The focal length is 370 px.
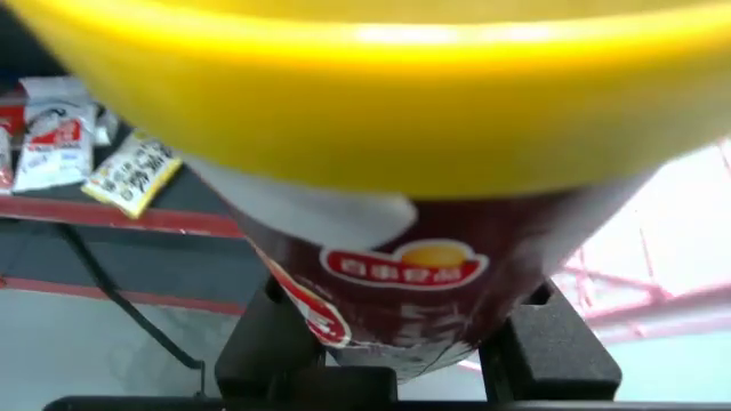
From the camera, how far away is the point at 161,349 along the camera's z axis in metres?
0.963

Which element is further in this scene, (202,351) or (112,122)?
(202,351)

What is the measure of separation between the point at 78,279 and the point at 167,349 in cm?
31.6

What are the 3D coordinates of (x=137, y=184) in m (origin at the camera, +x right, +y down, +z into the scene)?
(-0.375, -0.037, 0.625)

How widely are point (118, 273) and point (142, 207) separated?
51.1 cm

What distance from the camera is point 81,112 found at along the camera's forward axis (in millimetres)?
674

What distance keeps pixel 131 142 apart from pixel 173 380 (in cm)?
61.0

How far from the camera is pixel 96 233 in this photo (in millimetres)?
1040

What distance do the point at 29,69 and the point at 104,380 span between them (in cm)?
74.2

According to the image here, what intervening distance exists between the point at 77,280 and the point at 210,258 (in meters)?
0.365

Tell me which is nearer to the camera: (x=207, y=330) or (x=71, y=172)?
(x=71, y=172)

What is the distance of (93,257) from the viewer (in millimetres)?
1014

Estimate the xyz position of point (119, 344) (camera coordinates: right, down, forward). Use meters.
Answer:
(-0.633, 0.358, 0.976)

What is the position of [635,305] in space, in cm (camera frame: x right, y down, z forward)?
(25.4, 9.2, 34.8)

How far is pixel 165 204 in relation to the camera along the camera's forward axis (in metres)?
0.635

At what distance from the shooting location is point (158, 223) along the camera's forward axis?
63.8 centimetres

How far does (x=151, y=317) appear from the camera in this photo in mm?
1029

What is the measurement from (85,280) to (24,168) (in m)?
0.464

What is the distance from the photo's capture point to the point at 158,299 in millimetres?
981

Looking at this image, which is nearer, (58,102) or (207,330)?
(58,102)

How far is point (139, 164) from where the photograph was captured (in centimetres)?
64.3
